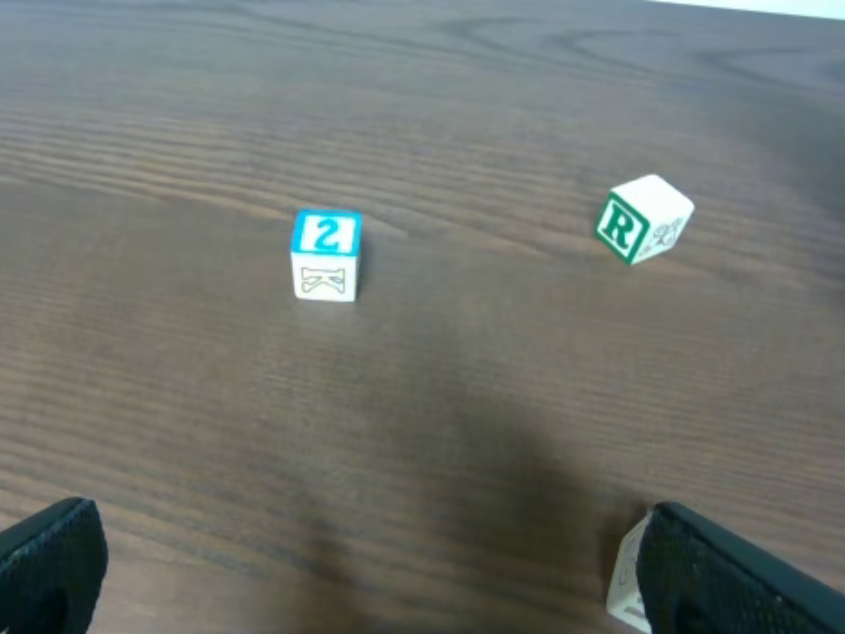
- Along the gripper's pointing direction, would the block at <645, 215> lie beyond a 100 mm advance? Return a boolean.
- True
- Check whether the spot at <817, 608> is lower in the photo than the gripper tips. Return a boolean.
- True.
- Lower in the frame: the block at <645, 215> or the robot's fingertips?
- The robot's fingertips.
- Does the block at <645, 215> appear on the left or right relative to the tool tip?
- Right.
